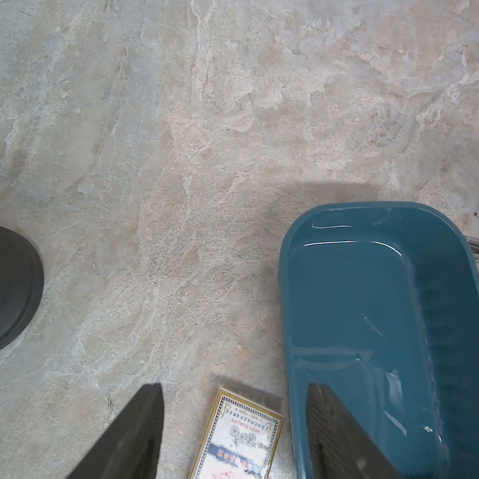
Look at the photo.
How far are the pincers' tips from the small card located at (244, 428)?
Around 17.8 centimeters, I'd say.
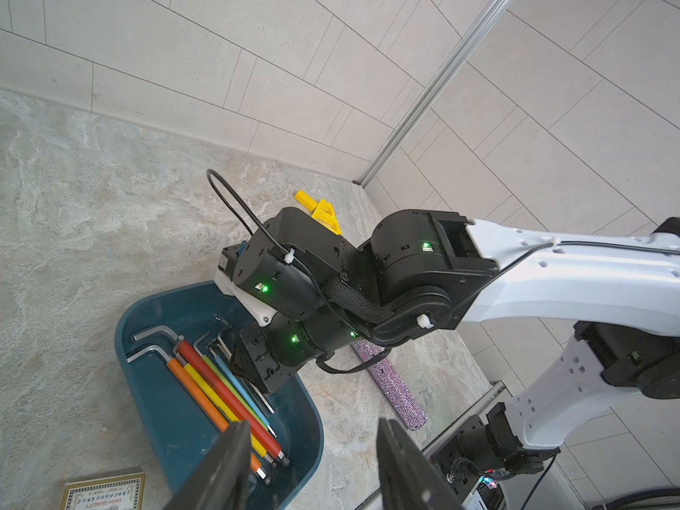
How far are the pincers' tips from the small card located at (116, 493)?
Around 26.0 centimeters, I'd say.
